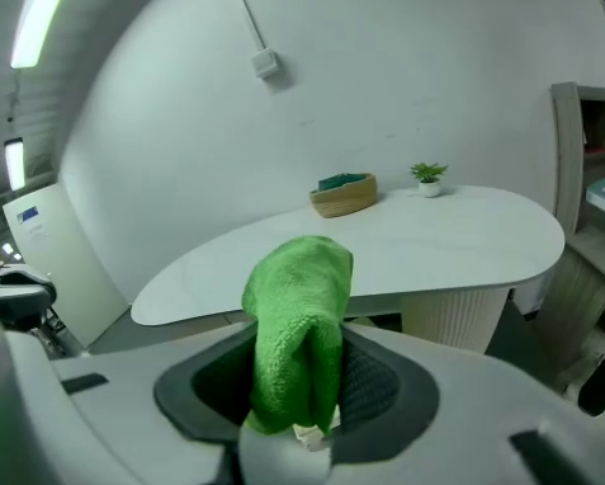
Q1. Depth to the tabletop at (422, 245), please.
(a) 639 millimeters (b) 322 millimeters
A1. (b) 322 millimeters

Q2. Tell me: the surface at (374, 76) or the cloth at (297, 315), which is nearer the camera?
(a) the cloth at (297, 315) (b) the surface at (374, 76)
A2. (a) the cloth at (297, 315)

Q3. How far would I have to move to get from the cloth at (297, 315) to the surface at (374, 76) in a straight line?
(a) 245 millimeters (b) 763 millimeters (c) 432 millimeters
A3. (b) 763 millimeters

Q4. Say whether the surface at (173, 238) is located less than 700 millimeters from the camera that shot this.
(a) No (b) Yes
A4. (a) No

Q5. which of the surface at (306, 326) and the surface at (449, 208) does the camera see from farther away
(a) the surface at (449, 208) (b) the surface at (306, 326)
A5. (a) the surface at (449, 208)

Q6. Give the 3D distance separating the tabletop at (422, 245) and the surface at (278, 404).
(a) 165 millimeters (b) 1520 millimeters (c) 345 millimeters (d) 724 millimeters
A6. (c) 345 millimeters

Q7. Can you tell if the surface at (273, 182) is closer to the camera than the surface at (278, 404)?
(a) No (b) Yes
A7. (a) No

